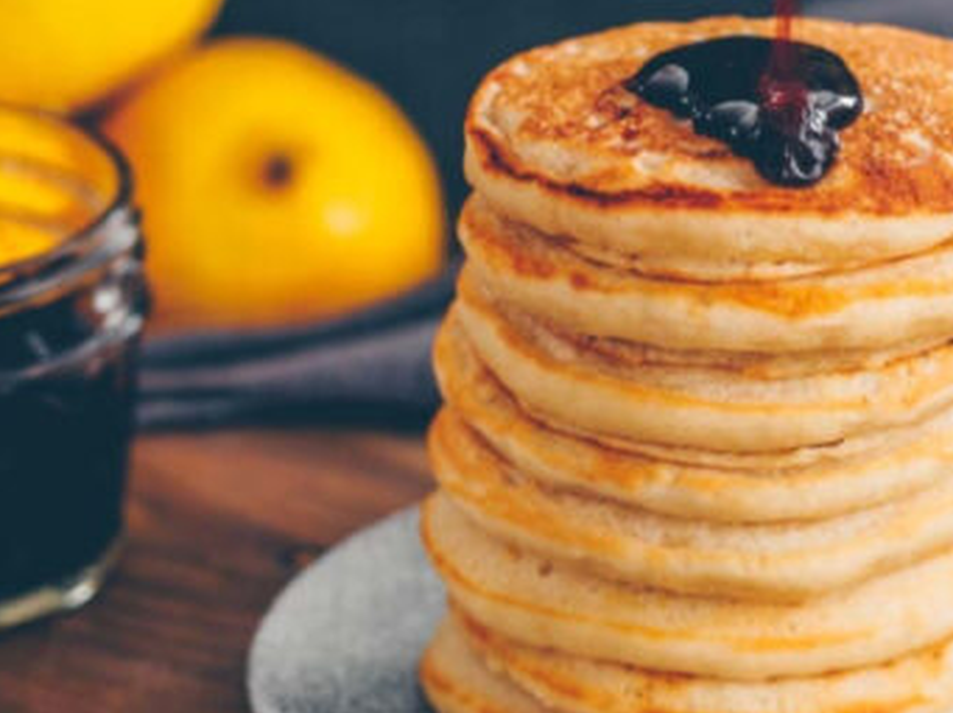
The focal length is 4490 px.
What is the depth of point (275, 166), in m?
0.88
